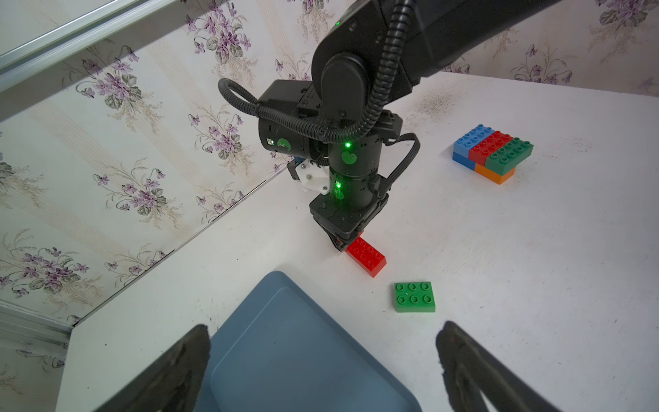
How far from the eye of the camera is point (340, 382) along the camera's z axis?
11.35 inches

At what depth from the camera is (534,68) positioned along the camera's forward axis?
56.8 cm

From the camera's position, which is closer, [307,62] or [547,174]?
[547,174]

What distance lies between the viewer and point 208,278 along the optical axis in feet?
1.546

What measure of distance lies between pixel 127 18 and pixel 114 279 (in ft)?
1.702

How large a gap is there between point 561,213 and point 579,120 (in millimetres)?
214

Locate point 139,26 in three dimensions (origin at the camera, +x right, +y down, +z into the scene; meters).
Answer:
(-0.329, -0.293, 0.409)

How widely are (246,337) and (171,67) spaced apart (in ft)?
1.618

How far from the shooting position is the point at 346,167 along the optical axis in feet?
0.742

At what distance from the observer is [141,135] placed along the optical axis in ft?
1.555

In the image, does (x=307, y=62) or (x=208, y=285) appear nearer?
(x=208, y=285)

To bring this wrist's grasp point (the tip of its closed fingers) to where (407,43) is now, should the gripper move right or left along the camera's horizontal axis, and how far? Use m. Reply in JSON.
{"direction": "right", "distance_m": 0.047}

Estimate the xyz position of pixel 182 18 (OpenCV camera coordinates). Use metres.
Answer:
(-0.270, -0.325, 0.436)

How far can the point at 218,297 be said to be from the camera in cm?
43.4

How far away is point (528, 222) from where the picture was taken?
0.336 m

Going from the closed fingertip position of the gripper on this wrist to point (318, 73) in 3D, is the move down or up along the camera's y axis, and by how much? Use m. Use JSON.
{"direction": "up", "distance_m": 0.143}

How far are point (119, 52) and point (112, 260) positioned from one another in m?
0.415

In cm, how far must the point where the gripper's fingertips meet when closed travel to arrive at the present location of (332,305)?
27.8

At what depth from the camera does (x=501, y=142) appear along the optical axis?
15.32 inches

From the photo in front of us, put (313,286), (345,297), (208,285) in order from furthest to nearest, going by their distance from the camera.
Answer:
(208,285) > (313,286) > (345,297)

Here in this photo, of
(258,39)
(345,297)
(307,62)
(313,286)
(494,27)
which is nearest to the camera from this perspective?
(494,27)

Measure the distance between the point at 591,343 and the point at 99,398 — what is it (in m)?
0.689

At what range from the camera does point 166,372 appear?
70mm

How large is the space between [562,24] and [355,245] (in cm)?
63.1

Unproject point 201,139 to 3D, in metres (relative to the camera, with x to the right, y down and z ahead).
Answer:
(-0.288, -0.138, 0.537)

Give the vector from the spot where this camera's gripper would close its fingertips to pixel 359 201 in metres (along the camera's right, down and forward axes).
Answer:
(0.037, -0.052, 0.158)

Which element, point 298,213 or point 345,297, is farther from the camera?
point 298,213
